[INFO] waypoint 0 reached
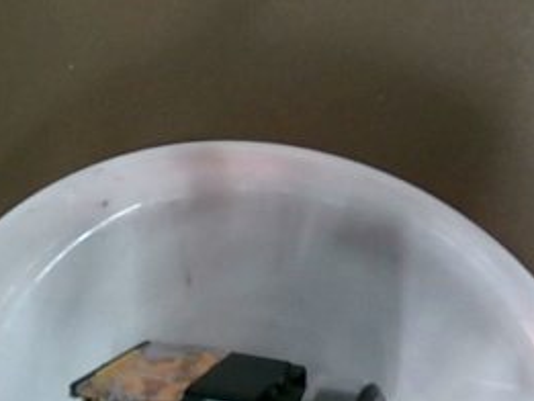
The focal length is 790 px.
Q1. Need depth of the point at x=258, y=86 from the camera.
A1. 198 millimeters

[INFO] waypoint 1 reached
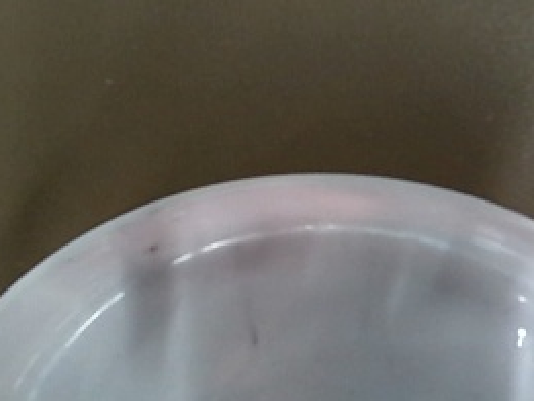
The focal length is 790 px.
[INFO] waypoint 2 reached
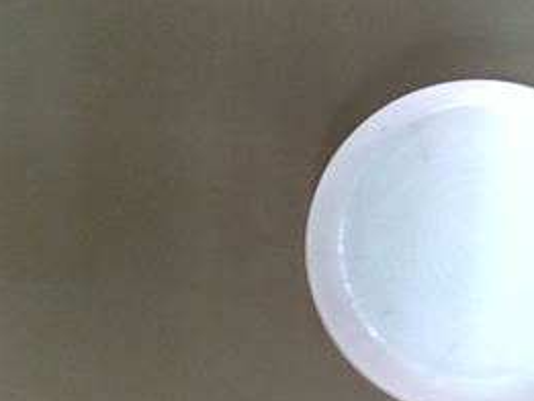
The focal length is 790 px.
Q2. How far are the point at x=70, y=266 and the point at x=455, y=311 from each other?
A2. 236 millimeters

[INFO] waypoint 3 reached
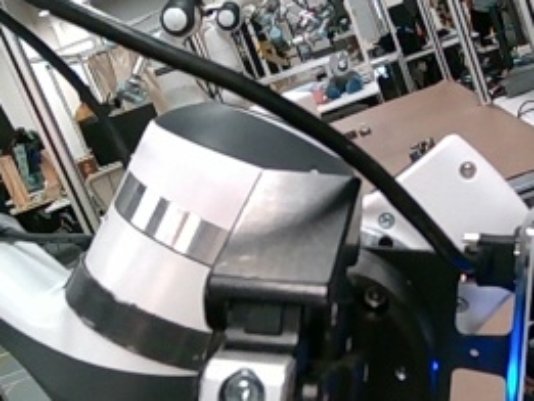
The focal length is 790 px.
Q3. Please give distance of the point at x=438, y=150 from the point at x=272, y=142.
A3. 78 millimeters

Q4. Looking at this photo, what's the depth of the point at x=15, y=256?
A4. 392 millimeters

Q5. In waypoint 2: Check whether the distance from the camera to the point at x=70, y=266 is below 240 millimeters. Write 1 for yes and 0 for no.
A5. 0

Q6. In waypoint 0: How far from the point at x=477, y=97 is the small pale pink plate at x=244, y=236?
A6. 67 millimeters

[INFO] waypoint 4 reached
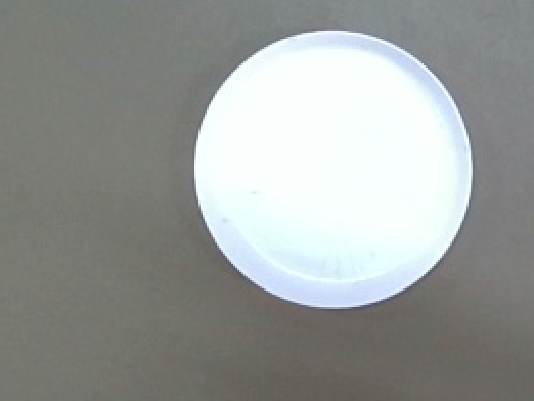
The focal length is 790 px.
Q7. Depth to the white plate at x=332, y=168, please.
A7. 544 millimeters

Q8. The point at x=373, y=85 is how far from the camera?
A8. 530 millimeters

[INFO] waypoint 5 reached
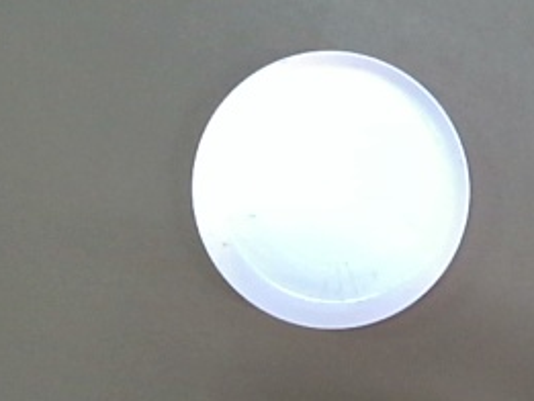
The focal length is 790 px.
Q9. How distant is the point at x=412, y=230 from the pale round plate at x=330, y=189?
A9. 62 millimeters

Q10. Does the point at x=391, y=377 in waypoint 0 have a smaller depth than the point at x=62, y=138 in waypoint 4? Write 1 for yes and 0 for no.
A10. 1

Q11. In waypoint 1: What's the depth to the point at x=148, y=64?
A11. 169 millimeters

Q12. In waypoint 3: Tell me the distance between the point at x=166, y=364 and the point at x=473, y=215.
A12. 133 millimeters

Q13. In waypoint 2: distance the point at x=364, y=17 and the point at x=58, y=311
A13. 261 millimeters

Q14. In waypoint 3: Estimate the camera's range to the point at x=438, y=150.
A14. 321 millimeters

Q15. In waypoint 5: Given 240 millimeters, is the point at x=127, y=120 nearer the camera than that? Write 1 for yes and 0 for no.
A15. 0

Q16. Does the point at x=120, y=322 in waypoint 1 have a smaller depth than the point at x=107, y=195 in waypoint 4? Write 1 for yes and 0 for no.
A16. 1

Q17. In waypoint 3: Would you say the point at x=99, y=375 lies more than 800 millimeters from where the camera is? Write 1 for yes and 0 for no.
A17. 0

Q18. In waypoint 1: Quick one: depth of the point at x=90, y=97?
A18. 172 millimeters

